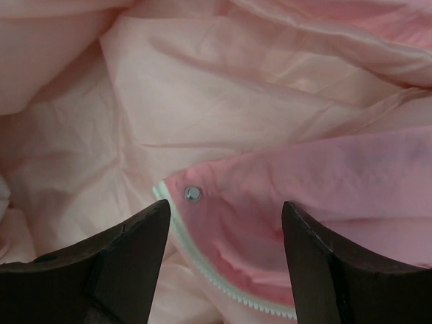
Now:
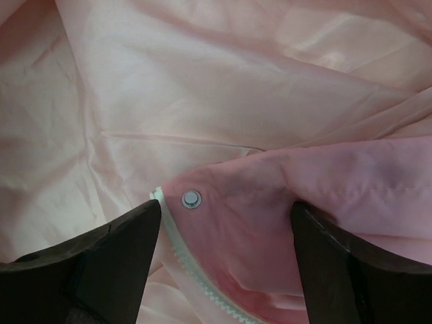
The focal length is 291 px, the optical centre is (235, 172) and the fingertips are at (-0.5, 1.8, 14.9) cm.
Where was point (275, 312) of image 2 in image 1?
[263, 286]
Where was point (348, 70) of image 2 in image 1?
[314, 91]
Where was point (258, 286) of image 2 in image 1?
[249, 265]
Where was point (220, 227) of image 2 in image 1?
[217, 217]
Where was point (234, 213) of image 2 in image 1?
[229, 205]
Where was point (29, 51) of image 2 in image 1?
[80, 86]
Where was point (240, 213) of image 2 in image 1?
[234, 205]
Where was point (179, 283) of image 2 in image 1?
[188, 264]
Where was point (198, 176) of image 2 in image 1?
[197, 173]
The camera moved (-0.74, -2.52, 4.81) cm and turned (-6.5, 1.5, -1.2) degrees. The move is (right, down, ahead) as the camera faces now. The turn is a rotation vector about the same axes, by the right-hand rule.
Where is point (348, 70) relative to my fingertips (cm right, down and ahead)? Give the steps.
Same point in image 1: (314, 91)
Lens distortion: small
Corrected for the turn = (314, 91) rotated by (6.5, -1.5, 1.2) degrees = (311, 57)
Shift in x = 311 - 348 = -37 px
Pixels from centre = 311 - 235 = 76 px
Depth = (focal length * move right - pixels from centre * move ahead) / shift = (291 * (-0.74) - 76 * 4.81) / (-37) = (-215.34 - 365.56) / (-37) = -580.9 / (-37) = 15.7 cm
Right of the camera = (x - centre x) * depth / focal length = (348 - 235) * 15.7 / 291 = 6.1 cm
Down from the camera = (y - centre y) * depth / focal length = (70 - 172) * 15.7 / 291 = -5.5 cm
Offset = (right, down, depth) - fingertips = (6.1, -5.5, 15.7) - (-0.5, 1.8, 14.9) = (6.6, -7.3, 0.8) cm
Between the fingers? no
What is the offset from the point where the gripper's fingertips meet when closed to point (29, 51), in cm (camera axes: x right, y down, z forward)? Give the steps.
Same point in image 1: (80, 86)
Lens distortion: small
Corrected for the turn = (80, 86) rotated by (6.5, -1.5, 1.2) degrees = (65, 44)
Shift in x = 65 - 29 = 36 px
Pixels from centre = 65 - 235 = -170 px
Depth = (focal length * move right - pixels from centre * move ahead) / shift = (291 * (-0.74) - (-170) * 4.81) / 36 = (-215.34 - (-817.7)) / 36 = 602.36 / 36 = 16.7 cm
Right of the camera ~ -12.0 cm
Down from the camera ~ -7.1 cm
Offset = (right, down, depth) - fingertips = (-12.0, -7.1, 16.7) - (-0.5, 1.8, 14.9) = (-11.5, -8.9, 1.8) cm
Between the fingers? no
